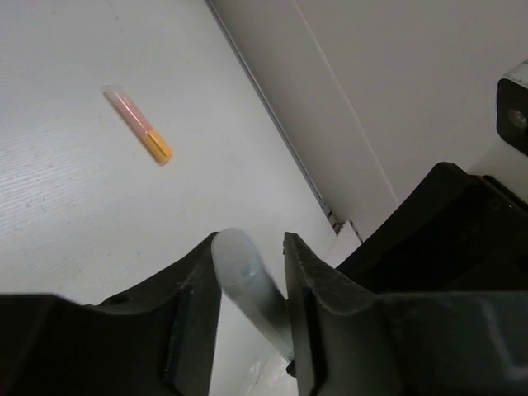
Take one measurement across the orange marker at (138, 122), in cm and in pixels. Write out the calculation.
Real span: about 12.4 cm
Edges: (109, 85), (168, 160)
Span in the image = sqrt((168 - 109)^2 + (160 - 85)^2) = 95 px
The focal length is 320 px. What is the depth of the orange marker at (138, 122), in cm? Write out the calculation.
Distance from the camera = focal length * real span / span in the image = 320 * 12.4 / 95 = 41.8 cm
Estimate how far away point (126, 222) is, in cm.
38.4
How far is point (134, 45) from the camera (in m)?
0.485
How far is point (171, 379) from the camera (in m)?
0.075
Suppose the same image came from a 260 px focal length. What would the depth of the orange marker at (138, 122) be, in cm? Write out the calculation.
Distance from the camera = focal length * real span / span in the image = 260 * 12.4 / 95 = 33.9 cm
